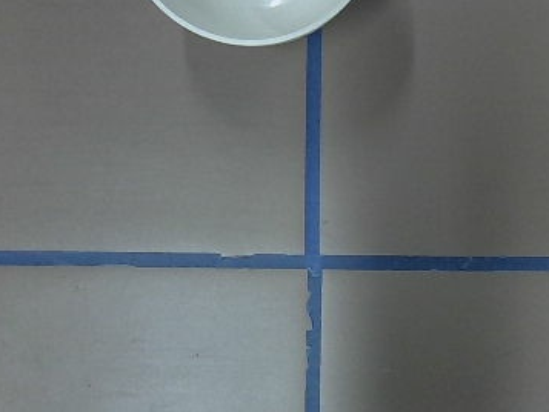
1. How far into the scene is pixel x=194, y=152, counting from the camera?
A) 42 inches B) 19 inches
B
2. How far off is pixel x=535, y=102 from whoever took this picture?
A) 27 inches B) 18 inches
B
3. For the log: distance between pixel x=99, y=197 and pixel x=535, y=102?
A) 12 inches B) 24 inches
A
